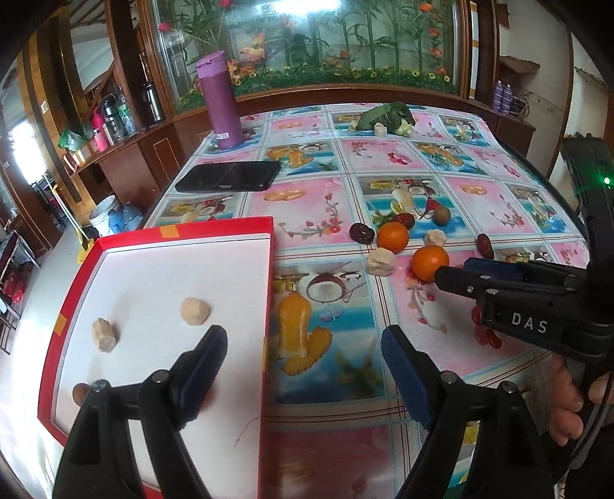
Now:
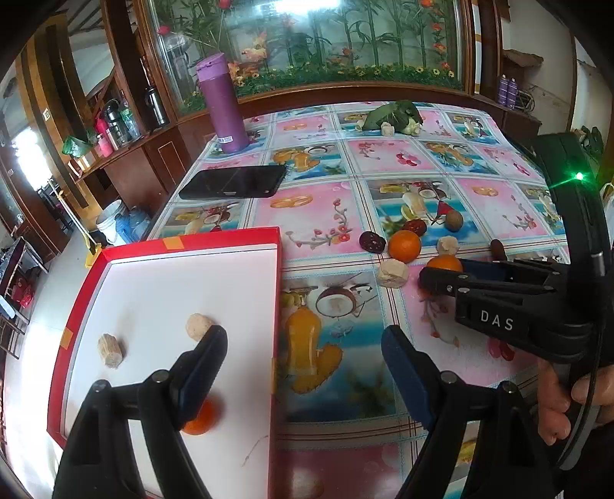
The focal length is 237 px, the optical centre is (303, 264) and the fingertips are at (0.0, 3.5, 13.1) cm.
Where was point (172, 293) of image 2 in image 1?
[167, 279]
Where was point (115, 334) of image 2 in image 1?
[109, 318]
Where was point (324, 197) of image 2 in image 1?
[316, 191]
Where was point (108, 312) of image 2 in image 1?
[103, 298]
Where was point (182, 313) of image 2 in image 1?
[176, 298]
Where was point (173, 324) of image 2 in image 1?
[168, 308]
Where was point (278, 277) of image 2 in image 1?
[270, 265]
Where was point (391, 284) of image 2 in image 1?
[380, 272]
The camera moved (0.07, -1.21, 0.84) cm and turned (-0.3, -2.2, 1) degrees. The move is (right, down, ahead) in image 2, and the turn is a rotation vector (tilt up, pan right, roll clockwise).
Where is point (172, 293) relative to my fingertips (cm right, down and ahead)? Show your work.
In image 1: (167, 279)
Lens distortion: too large to triangulate
Estimated depth ≈ 21.3 cm
Right of the camera ≈ -13.3 cm
Down from the camera ≈ 2.9 cm
From the fingertips = (right, down, depth) - fingertips = (-13.3, 2.9, 21.3) - (0.0, 3.5, 13.1) = (-13.3, -0.6, 8.2) cm
Between the fingers? no
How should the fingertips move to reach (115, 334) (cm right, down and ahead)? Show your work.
In image 1: (109, 318)
Lens distortion: too large to triangulate
Estimated depth ≈ 18.4 cm
Right of the camera ≈ -20.0 cm
Down from the camera ≈ 7.4 cm
From the fingertips = (right, down, depth) - fingertips = (-20.0, 7.4, 18.4) - (0.0, 3.5, 13.1) = (-20.0, 3.9, 5.3) cm
Between the fingers? no
